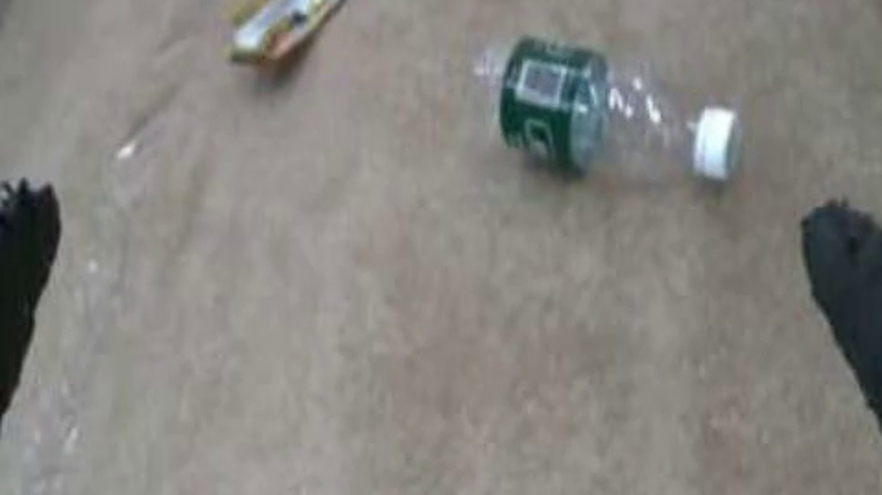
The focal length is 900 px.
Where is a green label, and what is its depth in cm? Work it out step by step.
Location: (550, 98)
Edges: (500, 93), (603, 115)
Size in the image = √((603 - 500)² + (115 - 93)²) = 105 px
Real size ≈ 6.7 cm
Depth = focal length × real size / size in the image = 900 × 6.7 / 105 = 57.4 cm
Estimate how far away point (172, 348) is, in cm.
66.9
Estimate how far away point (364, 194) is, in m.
0.685
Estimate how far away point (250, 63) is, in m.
0.802
